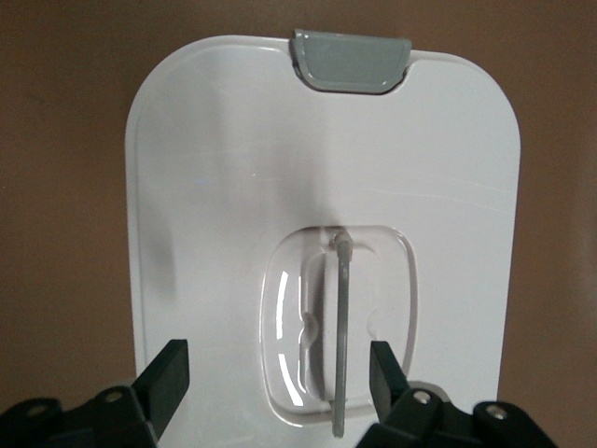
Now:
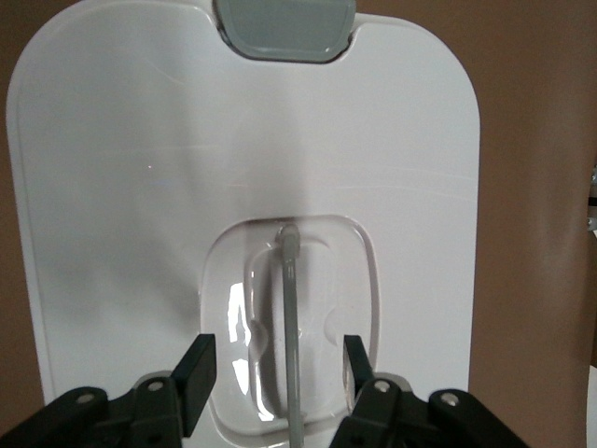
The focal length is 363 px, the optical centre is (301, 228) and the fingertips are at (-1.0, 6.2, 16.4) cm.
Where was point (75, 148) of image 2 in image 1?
[174, 165]
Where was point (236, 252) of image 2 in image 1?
[296, 253]
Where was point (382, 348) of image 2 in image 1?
[418, 350]
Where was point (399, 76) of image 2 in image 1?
[447, 104]
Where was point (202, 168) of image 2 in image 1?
[271, 182]
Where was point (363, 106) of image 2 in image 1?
[412, 131]
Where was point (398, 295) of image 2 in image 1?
[435, 301]
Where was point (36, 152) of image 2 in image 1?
[147, 168]
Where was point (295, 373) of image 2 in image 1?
[342, 362]
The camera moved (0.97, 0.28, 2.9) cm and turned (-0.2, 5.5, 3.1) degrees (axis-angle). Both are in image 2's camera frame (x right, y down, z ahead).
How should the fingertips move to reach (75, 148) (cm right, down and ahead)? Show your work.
Same point in image 1: (174, 165)
Lens distortion: small
With the camera's turn undone = (174, 165) rotated by (0.2, -5.5, -3.1) degrees = (130, 169)
Parallax in x = 130 - 75 = 55 px
Pixels from centre = 130 - 301 = -171 px
Depth = (focal length * move right - pixels from centre * move ahead) / parallax = (363 * 0.97 - (-171) * 2.9) / 55 = (352.11 - (-495.9)) / 55 = 848.01 / 55 = 15.4 cm
Right of the camera = (x - centre x) * depth / focal length = (75 - 301) * 15.4 / 363 = -9.6 cm
Down from the camera = (y - centre y) * depth / focal length = (148 - 228) * 15.4 / 363 = -3.4 cm
From the fingertips = (right, down, depth) - fingertips = (-9.6, -3.4, 15.4) - (-1.0, 6.2, 16.4) = (-8.6, -9.6, -1.0) cm
Is that point where the fingertips would close? no
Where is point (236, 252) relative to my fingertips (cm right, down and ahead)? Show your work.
Same point in image 1: (296, 253)
Lens distortion: small
With the camera's turn undone = (296, 253) rotated by (0.2, -5.5, -3.1) degrees = (262, 253)
Parallax in x = 262 - 236 = 26 px
Pixels from centre = 262 - 301 = -39 px
Depth = (focal length * move right - pixels from centre * move ahead) / parallax = (363 * 0.97 - (-39) * 2.9) / 26 = (352.11 - (-113.1)) / 26 = 465.21 / 26 = 17.9 cm
Right of the camera = (x - centre x) * depth / focal length = (236 - 301) * 17.9 / 363 = -3.2 cm
Down from the camera = (y - centre y) * depth / focal length = (252 - 228) * 17.9 / 363 = 1.2 cm
From the fingertips = (right, down, depth) - fingertips = (-3.2, 1.2, 17.9) - (-1.0, 6.2, 16.4) = (-2.2, -5.0, 1.5) cm
Is that point where the fingertips would close? no
